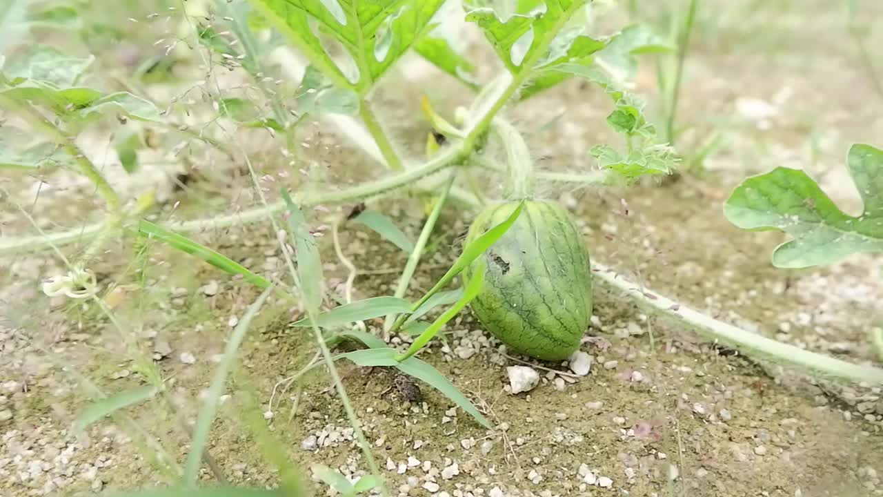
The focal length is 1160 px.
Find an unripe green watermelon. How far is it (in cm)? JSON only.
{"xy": [534, 279], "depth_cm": 50.3}
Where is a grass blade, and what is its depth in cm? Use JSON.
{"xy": [217, 390], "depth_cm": 42.5}
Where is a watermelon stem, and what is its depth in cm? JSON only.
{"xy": [516, 161], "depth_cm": 55.3}
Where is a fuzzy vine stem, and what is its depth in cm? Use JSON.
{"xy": [419, 252], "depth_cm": 53.8}
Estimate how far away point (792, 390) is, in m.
0.529
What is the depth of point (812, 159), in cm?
70.2
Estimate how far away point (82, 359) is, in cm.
51.6
